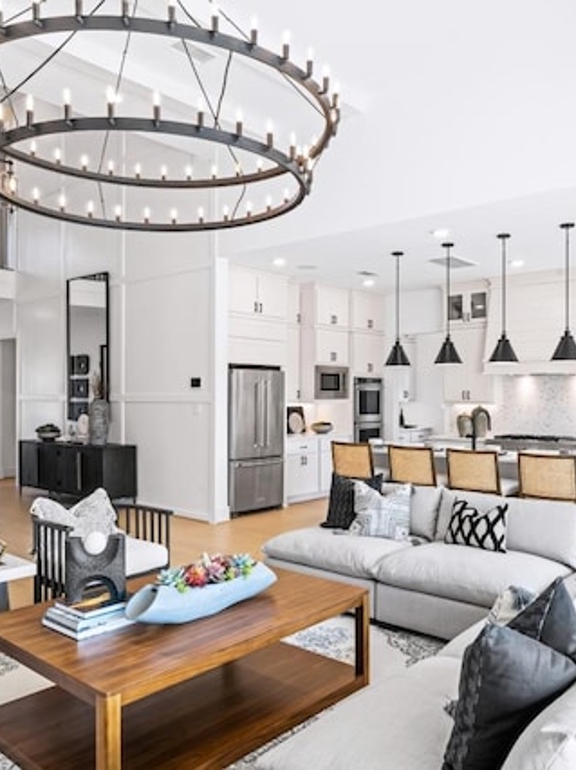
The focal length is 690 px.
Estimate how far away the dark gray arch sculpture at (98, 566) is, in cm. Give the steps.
Edges: (76, 535), (76, 605)
Actual size ≈ 28.4 cm
Size in the image = 605 - 535 = 70 px
Distance from the camera = focal length * actual size / size in the image = 690 * 28.4 / 70 = 279.9 cm
